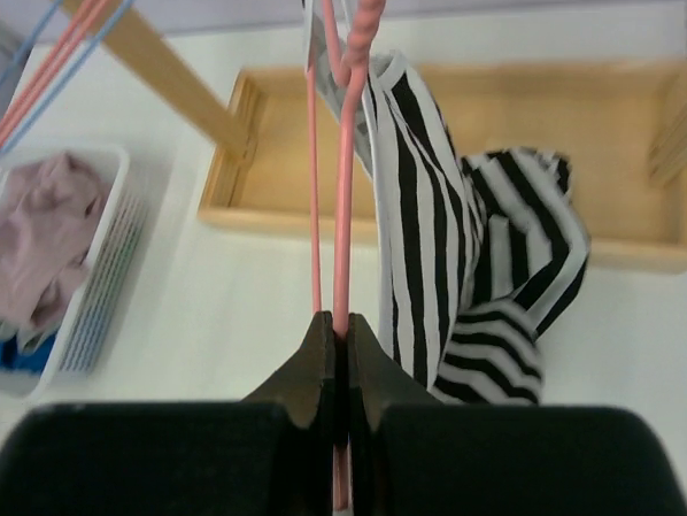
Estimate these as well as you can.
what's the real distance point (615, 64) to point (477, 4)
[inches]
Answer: About 8.7 in.
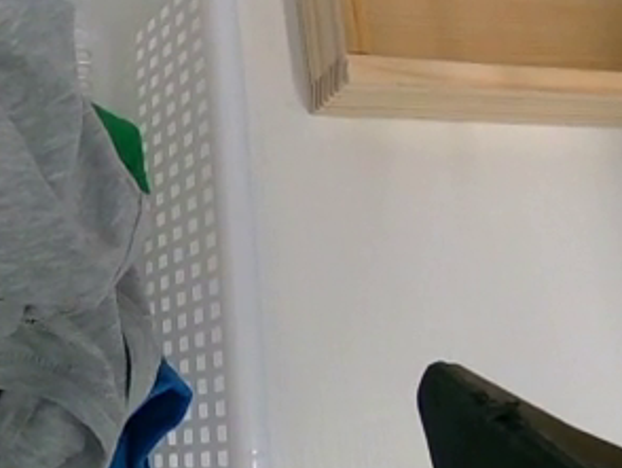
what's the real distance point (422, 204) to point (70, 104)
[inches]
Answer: About 11.0 in.
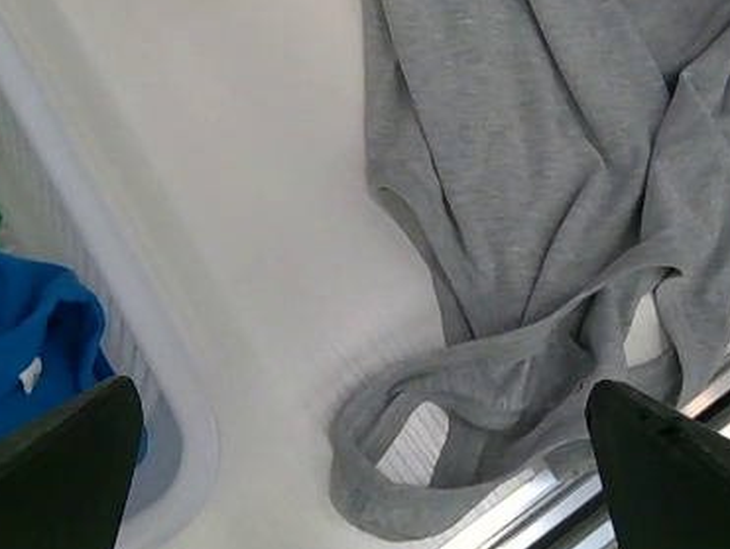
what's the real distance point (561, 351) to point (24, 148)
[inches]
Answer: About 10.5 in.
